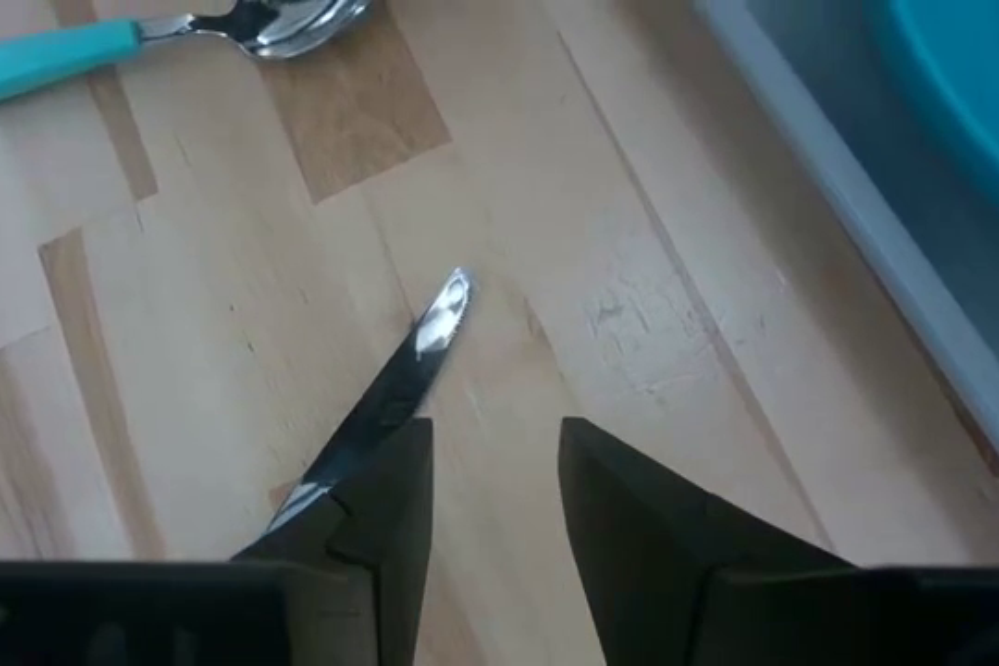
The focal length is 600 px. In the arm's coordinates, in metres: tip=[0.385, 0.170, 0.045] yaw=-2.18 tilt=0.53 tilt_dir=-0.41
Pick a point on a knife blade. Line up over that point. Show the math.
Knife blade: at (400, 389)
Where the gripper would land: (501, 435)
Offset right in the image: about -0.027 m
Offset up in the image: about 0.013 m
Image right, in the arm's axes = (cos(yaw), sin(yaw)) = (cos(-2.18), sin(-2.18)) = (-0.572, -0.820)
Image up, in the arm's axes = (-sin(yaw), cos(yaw)) = (0.820, -0.572)
Move = offset right * image right + offset up * image up = -0.027 * (-0.572, -0.820) + 0.013 * (0.820, -0.572) = (0.026, 0.015) m
Goal = tip + move = (0.385, 0.170) + (0.026, 0.015) = (0.411, 0.185) m
Length of the move = sqrt(0.026^2 + 0.015^2) = 0.030 m
Lined up before the move (within 0.02 m)? 0.030 >= 0.02, so no
